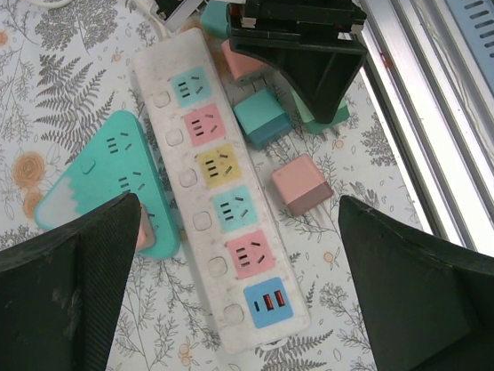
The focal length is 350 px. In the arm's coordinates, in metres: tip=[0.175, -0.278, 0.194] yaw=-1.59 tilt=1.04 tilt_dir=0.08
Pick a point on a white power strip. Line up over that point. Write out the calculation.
White power strip: at (257, 300)
Going straight down, the gripper lands at: (270, 209)
Error right in the picture: about -0.012 m
Error up in the picture: about -0.076 m
Picture right, in the arm's axes = (cos(yaw), sin(yaw)) = (cos(-1.59), sin(-1.59)) = (-0.019, -1.000)
Picture up, in the arm's axes = (-sin(yaw), cos(yaw)) = (1.000, -0.019)
Move = error right * picture right + error up * picture up = -0.012 * (-0.019, -1.000) + (-0.076) * (1.000, -0.019) = (-0.076, 0.013) m
Target = tip + move = (0.175, -0.278) + (-0.076, 0.013) = (0.099, -0.265) m
Length of the move = sqrt((-0.076)^2 + 0.013^2) = 0.077 m
Lined up to begin with (within 0.02 m)? 0.077 >= 0.02, so no
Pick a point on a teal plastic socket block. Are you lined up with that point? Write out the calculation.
Teal plastic socket block: at (115, 165)
Going straight down, the gripper lands at: (270, 209)
Error right in the picture: about -0.147 m
Error up in the picture: about 0.041 m
Picture right, in the arm's axes = (cos(yaw), sin(yaw)) = (cos(-1.59), sin(-1.59)) = (-0.019, -1.000)
Picture up, in the arm's axes = (-sin(yaw), cos(yaw)) = (1.000, -0.019)
Move = error right * picture right + error up * picture up = -0.147 * (-0.019, -1.000) + 0.041 * (1.000, -0.019) = (0.044, 0.146) m
Target = tip + move = (0.175, -0.278) + (0.044, 0.146) = (0.219, -0.132) m
Length of the move = sqrt(0.044^2 + 0.146^2) = 0.152 m
Lined up (within 0.02 m)? 0.152 >= 0.02, so no
